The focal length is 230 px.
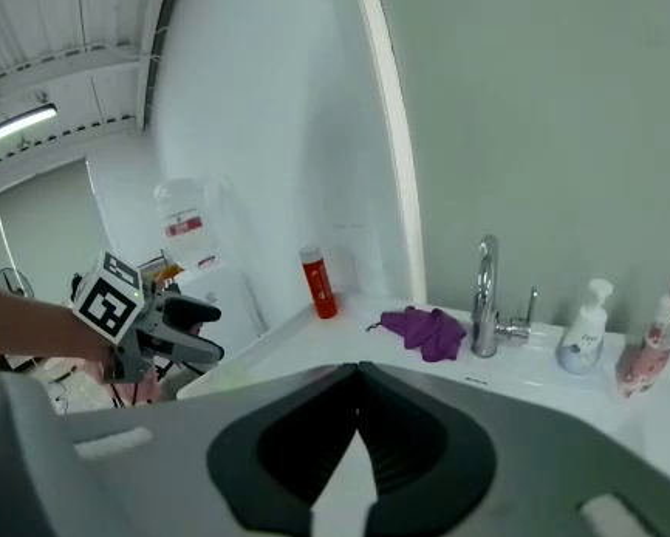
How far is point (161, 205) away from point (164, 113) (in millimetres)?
1616

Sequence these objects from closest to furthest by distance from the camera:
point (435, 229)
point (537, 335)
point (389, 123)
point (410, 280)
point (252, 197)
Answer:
point (537, 335) < point (389, 123) < point (435, 229) < point (410, 280) < point (252, 197)

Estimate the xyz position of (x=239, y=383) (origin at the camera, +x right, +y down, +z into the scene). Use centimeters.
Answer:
(-23.6, 28.2, 53.5)

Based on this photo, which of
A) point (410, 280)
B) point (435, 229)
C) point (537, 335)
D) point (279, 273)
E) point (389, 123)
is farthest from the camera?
point (279, 273)

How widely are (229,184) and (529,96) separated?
47.23 inches

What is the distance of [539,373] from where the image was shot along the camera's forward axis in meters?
0.312

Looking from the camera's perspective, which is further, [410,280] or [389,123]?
[410,280]

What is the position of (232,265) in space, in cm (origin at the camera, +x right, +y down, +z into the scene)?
(-59.9, -1.2, 132.9)

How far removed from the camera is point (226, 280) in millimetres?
1258

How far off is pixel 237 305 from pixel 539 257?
1396 millimetres

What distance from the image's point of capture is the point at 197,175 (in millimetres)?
1472

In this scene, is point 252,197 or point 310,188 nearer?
point 310,188

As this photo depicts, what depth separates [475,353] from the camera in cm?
40.3

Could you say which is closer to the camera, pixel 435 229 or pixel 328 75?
pixel 328 75

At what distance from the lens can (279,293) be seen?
1139 millimetres

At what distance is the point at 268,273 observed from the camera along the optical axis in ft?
3.737

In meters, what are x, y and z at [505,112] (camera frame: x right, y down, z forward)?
(0.356, -0.326, 0.352)

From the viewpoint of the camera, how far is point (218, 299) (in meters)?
1.232

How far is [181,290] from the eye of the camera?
1108mm

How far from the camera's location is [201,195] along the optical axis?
3.718 feet

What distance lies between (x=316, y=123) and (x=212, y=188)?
0.984 meters

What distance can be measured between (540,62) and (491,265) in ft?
1.503

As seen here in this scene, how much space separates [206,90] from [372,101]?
1.012 meters
